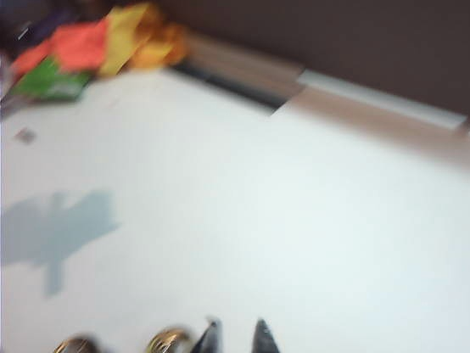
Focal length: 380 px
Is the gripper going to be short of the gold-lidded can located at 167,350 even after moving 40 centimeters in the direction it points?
no

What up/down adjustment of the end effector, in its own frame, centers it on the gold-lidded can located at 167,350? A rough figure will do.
28 centimeters down

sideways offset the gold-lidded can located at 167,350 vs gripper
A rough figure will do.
11 centimeters left

